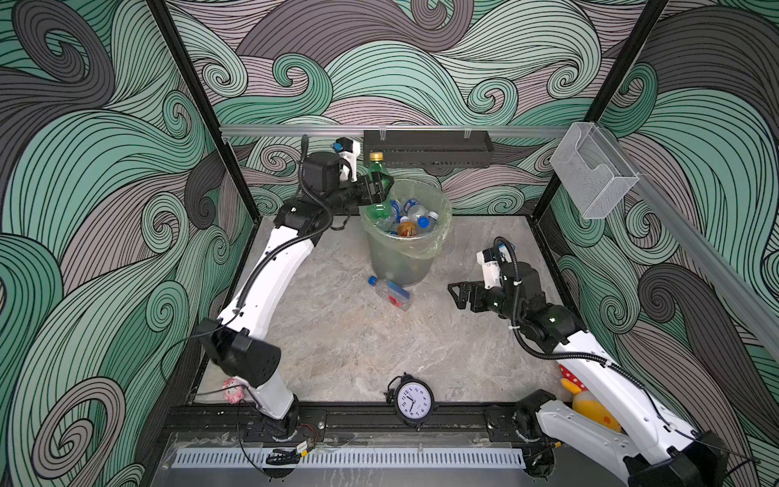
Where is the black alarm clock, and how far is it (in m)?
(414, 401), 0.765 m
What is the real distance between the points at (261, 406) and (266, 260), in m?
0.327
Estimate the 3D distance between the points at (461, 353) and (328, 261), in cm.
55.0
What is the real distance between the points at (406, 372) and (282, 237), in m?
0.561
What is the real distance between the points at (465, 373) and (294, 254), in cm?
62.7
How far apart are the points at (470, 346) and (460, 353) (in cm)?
4.2
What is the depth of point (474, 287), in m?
0.665
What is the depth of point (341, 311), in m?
0.963
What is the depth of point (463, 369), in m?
0.846
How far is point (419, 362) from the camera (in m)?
0.853
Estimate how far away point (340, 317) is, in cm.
94.9
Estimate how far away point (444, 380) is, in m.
0.827
